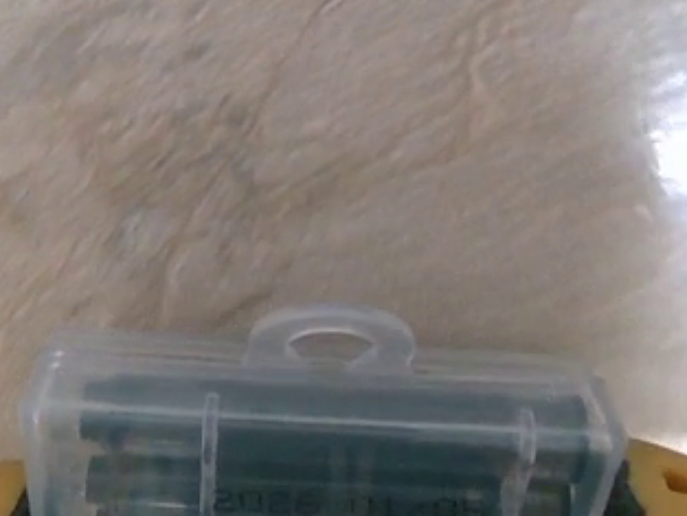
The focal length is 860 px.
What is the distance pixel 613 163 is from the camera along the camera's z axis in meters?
0.080

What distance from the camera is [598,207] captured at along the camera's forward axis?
0.272ft

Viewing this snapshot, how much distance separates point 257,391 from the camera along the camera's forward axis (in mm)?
76

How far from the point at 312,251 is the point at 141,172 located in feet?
0.059

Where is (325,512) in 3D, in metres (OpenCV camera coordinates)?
(-0.002, 0.023, 0.079)

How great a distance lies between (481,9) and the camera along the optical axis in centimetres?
7.1

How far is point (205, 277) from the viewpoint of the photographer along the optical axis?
0.274 ft

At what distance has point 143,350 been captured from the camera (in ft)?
0.264

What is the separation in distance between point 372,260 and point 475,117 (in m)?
0.017

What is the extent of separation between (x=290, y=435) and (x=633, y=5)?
0.047 m

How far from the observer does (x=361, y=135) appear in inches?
3.00

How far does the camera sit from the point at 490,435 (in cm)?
7.7

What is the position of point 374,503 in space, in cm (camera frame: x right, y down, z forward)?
(0.3, 2.2, 7.9)

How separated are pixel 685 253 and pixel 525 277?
16 mm

